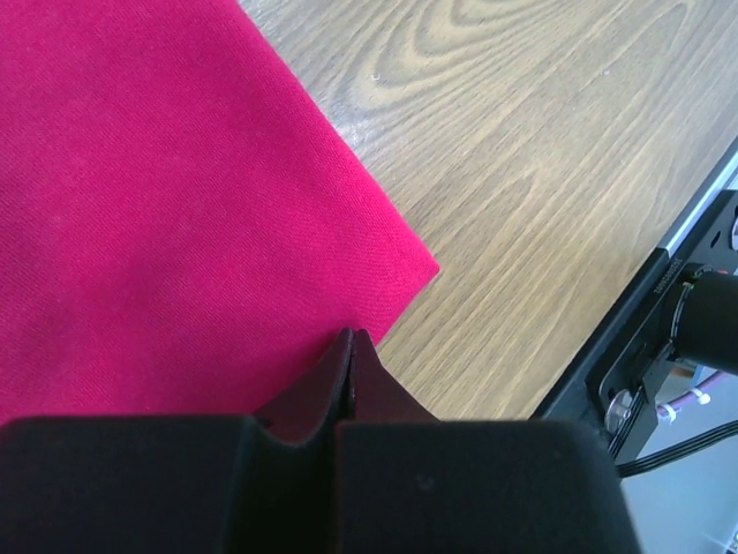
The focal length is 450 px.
lateral correction for the cloth at [196, 231] (cm; count right as positive) = -4.0
the cloth at [196, 231] range from camera (cm) = 11.9
